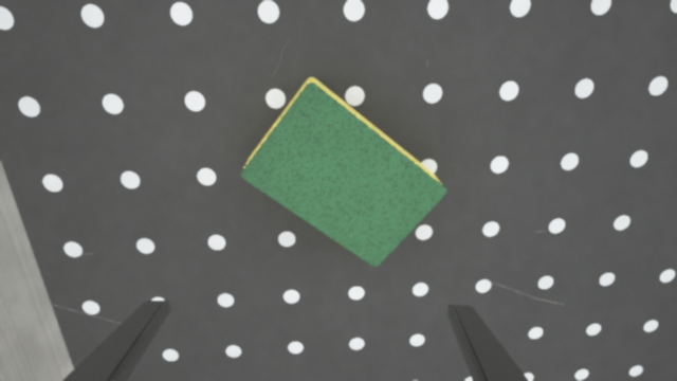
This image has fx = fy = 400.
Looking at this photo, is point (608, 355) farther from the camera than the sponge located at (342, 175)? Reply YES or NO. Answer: YES.
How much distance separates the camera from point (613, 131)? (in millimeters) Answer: 264 millimeters.
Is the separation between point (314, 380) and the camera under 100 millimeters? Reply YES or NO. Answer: NO.
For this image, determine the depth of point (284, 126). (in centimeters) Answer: 22.0 centimeters.
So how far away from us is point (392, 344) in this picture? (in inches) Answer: 12.6 inches.
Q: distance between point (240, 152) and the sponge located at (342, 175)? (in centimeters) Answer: 6.9 centimeters.
